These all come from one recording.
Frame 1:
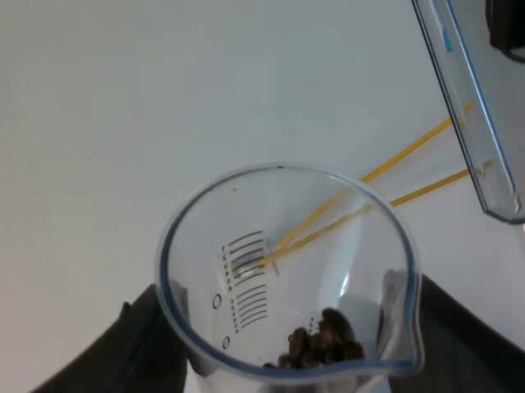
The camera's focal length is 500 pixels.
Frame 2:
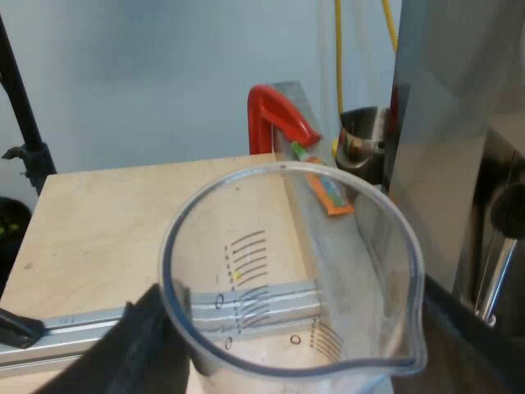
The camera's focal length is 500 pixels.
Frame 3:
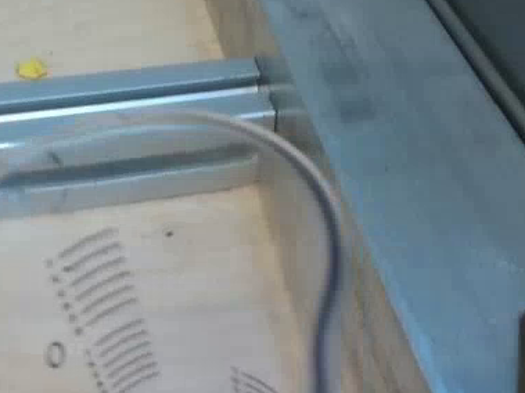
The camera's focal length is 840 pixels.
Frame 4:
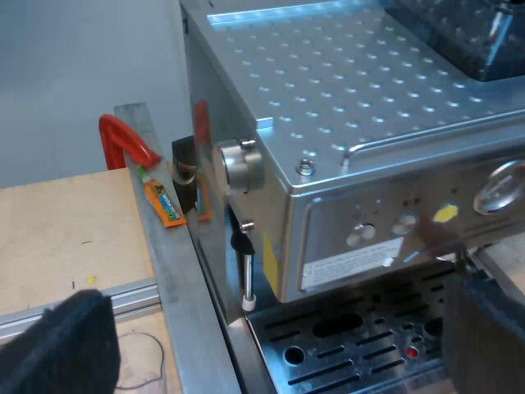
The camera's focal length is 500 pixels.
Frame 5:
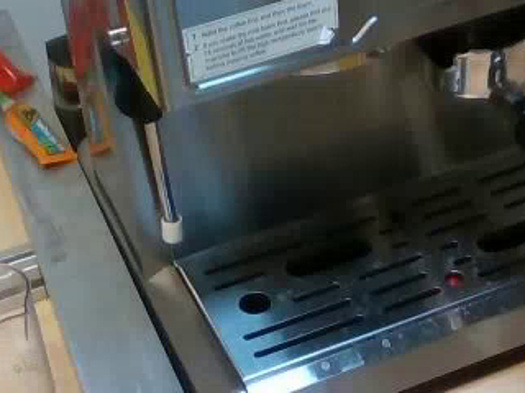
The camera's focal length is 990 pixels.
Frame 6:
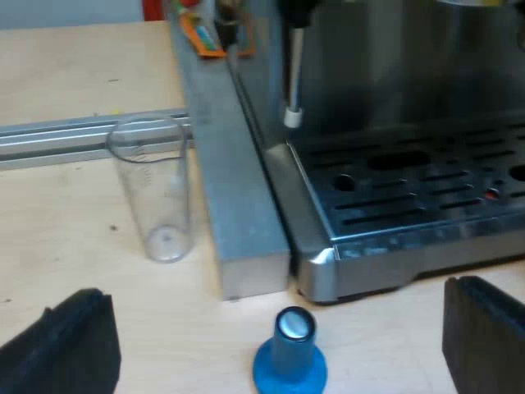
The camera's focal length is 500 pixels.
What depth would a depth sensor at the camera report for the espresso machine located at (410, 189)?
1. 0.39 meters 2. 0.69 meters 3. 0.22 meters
1. 0.39 meters
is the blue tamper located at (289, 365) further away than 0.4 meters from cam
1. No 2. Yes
1. No
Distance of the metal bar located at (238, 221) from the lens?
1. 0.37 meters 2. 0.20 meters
1. 0.37 meters
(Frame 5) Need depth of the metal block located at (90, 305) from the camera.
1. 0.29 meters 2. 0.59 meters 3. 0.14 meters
2. 0.59 meters
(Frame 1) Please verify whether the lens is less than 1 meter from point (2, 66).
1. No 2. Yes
2. Yes
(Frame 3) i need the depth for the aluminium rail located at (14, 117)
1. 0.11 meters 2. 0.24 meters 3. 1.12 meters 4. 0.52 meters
2. 0.24 meters
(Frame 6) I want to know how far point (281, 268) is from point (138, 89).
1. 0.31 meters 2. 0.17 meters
1. 0.31 meters
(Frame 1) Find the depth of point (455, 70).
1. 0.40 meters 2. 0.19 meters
2. 0.19 meters
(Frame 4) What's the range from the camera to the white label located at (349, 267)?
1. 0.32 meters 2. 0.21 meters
1. 0.32 meters
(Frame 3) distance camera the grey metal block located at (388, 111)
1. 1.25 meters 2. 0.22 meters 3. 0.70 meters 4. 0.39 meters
2. 0.22 meters
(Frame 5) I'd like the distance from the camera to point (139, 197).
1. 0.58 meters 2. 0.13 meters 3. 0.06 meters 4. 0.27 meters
1. 0.58 meters
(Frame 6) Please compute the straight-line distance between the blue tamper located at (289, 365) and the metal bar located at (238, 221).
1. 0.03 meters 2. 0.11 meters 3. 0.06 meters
2. 0.11 meters
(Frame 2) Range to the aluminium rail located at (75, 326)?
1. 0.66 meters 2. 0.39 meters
2. 0.39 meters
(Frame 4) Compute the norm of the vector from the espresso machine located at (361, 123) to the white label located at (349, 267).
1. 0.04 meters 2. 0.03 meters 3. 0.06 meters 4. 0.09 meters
4. 0.09 meters
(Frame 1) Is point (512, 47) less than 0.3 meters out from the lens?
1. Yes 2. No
1. Yes
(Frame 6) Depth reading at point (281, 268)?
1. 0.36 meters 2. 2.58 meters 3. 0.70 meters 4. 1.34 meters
1. 0.36 meters
